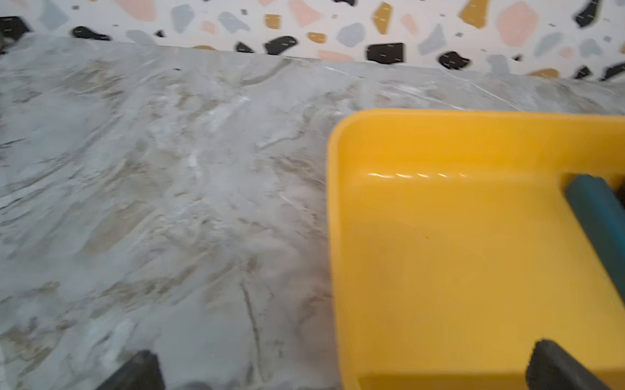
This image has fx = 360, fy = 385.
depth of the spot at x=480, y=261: 30.4 centimeters
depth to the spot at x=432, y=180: 34.9 centimeters
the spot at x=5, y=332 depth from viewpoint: 27.7 centimeters
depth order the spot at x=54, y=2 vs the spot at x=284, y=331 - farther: the spot at x=54, y=2
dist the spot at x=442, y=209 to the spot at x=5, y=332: 34.5 centimeters
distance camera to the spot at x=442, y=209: 33.2 centimeters
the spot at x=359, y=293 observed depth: 28.4 centimeters
